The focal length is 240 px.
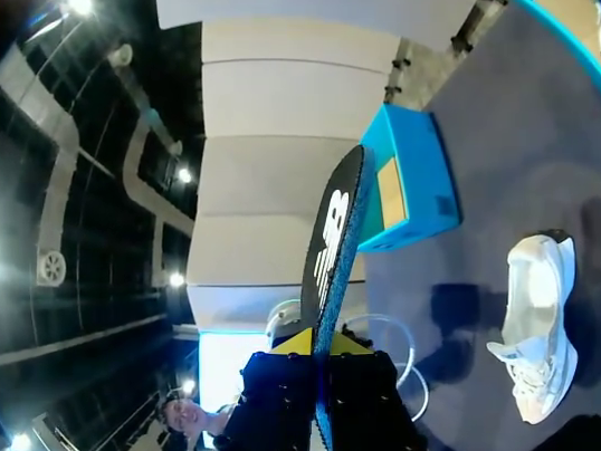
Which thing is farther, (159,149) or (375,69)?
(159,149)

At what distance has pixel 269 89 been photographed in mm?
1919

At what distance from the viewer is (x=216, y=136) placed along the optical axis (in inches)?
87.14

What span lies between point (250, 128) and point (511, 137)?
2268mm

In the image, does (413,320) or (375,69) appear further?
(375,69)

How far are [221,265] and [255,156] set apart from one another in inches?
42.30

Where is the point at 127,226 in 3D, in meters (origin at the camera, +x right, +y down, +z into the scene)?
(-3.250, -0.060, 3.551)

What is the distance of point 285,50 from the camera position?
1647 millimetres

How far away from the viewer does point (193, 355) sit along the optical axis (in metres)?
4.47

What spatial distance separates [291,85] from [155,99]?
3.51m

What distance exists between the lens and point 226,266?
6.031 ft

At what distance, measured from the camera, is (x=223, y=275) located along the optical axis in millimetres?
1797

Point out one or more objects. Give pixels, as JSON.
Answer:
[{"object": "insole", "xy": [334, 237]}, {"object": "shoe", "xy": [535, 326]}]

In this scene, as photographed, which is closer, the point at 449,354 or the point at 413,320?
the point at 449,354

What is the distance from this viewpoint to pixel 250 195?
2.13m

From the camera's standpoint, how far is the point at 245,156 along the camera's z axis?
7.230 ft

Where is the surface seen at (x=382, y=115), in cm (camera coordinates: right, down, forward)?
(19.6, -27.7, 51.3)

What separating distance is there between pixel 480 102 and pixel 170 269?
225.36 inches
